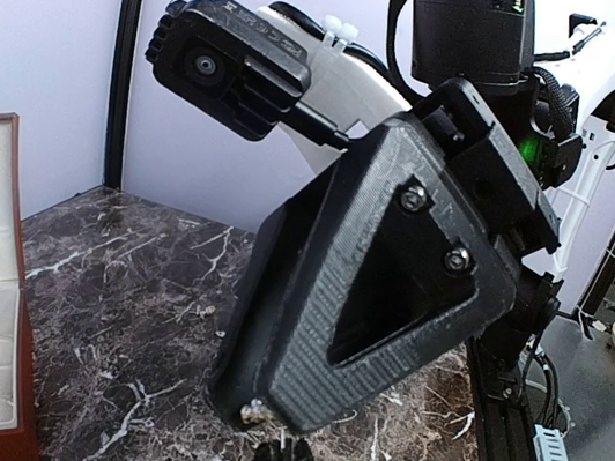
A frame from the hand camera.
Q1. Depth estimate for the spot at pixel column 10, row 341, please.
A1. 30.8 centimeters

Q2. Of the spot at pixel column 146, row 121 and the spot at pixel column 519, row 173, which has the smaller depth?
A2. the spot at pixel column 519, row 173

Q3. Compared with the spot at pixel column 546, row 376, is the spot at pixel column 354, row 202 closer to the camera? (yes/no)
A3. yes

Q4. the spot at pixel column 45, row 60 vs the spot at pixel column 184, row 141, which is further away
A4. the spot at pixel column 184, row 141

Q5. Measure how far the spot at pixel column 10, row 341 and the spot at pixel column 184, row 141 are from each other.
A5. 51.9 centimeters

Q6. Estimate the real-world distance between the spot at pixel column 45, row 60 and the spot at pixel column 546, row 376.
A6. 89.3 centimeters

